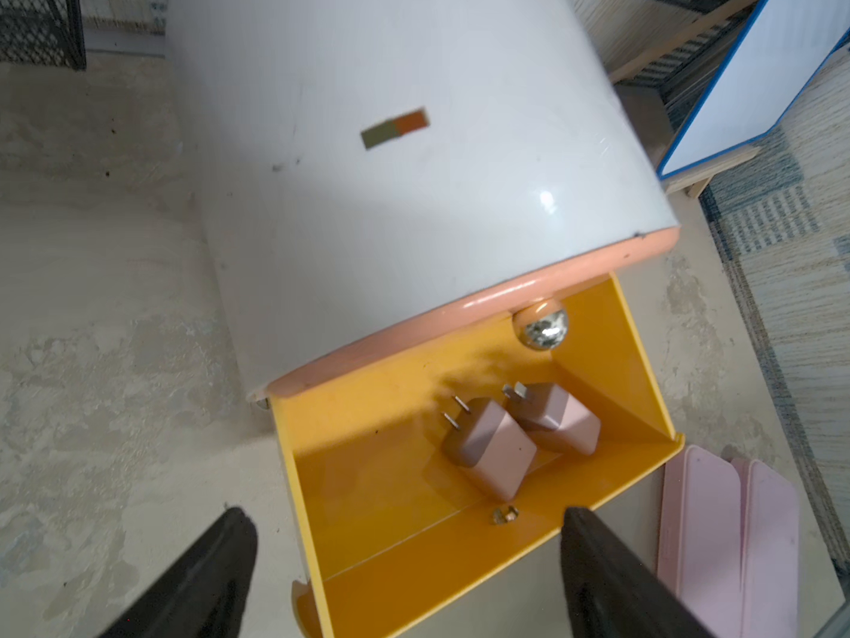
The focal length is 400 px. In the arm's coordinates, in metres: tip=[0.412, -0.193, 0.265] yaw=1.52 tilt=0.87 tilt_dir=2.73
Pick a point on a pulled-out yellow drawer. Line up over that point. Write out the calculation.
Pulled-out yellow drawer: at (404, 540)
Where the gripper would land: (309, 482)
Error right in the picture ≈ 0.059 m
Error up in the picture ≈ -0.032 m
Picture right, in the arm's axes = (cos(yaw), sin(yaw)) = (cos(1.52), sin(1.52)) = (0.051, 0.999)
Picture up, in the arm's axes = (-sin(yaw), cos(yaw)) = (-0.999, 0.051)
Move = error right × picture right + error up × picture up = 0.059 × (0.051, 0.999) + (-0.032) × (-0.999, 0.051) = (0.035, 0.057) m
New position = tip + move = (0.412, -0.193) + (0.035, 0.057) = (0.447, -0.136) m
Length of the move = √(0.035² + 0.057²) = 0.067 m
Already lined up (within 0.02 m)? 0.067 ≥ 0.02, so no
